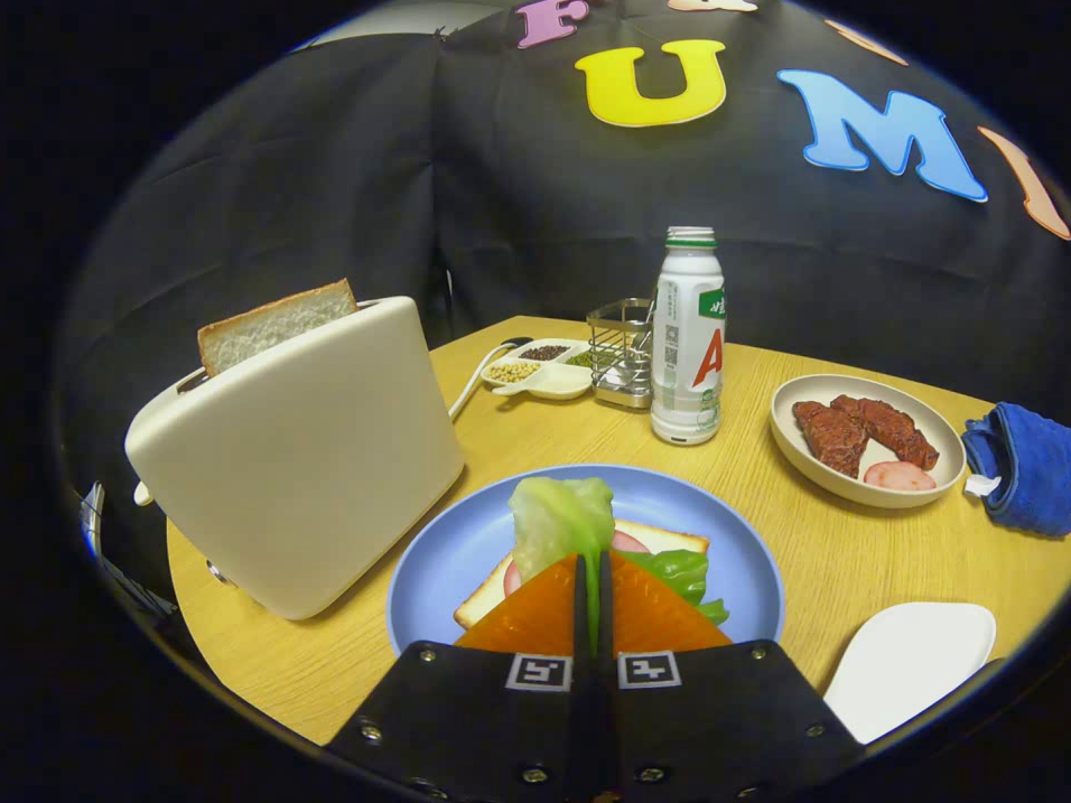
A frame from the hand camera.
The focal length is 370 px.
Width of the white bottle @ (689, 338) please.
about 57 mm
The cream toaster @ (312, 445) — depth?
about 156 mm
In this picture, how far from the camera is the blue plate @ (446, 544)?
about 207 mm
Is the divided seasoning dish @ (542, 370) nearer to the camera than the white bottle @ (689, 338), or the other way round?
the white bottle
